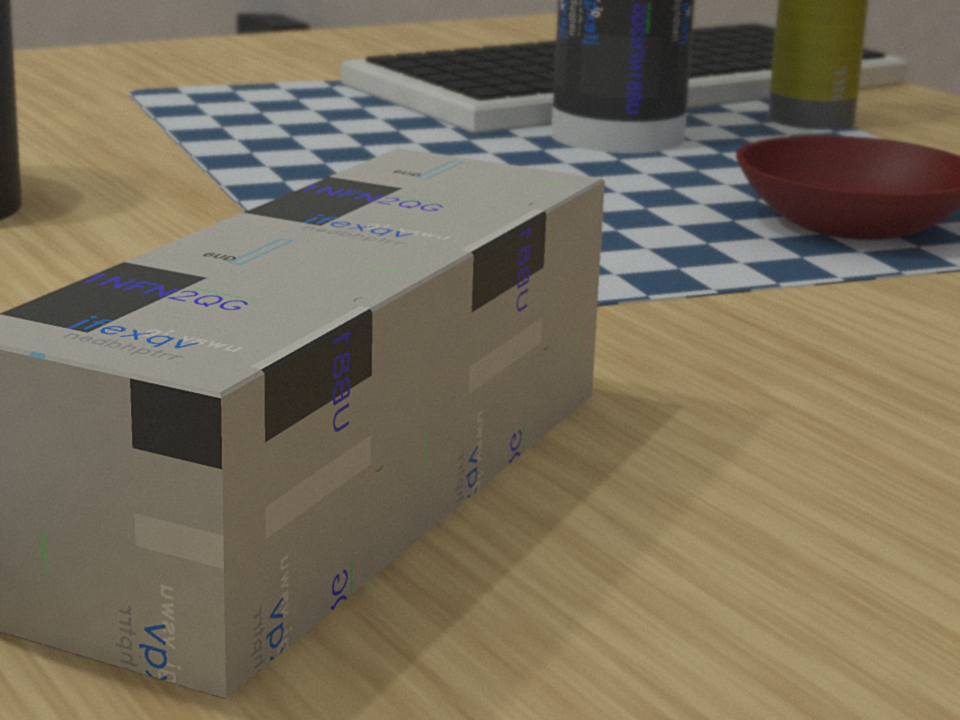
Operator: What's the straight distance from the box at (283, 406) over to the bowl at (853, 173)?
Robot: 18.1 inches.
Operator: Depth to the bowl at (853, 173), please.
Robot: 30.8 inches.
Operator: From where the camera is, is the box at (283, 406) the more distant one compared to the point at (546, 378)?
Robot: No.
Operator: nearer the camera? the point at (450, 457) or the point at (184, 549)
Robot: The point at (184, 549).
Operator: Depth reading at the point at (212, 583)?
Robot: 14.6 inches.
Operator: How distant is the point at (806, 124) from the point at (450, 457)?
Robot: 20.0 inches.
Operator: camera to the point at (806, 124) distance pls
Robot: 36.1 inches.
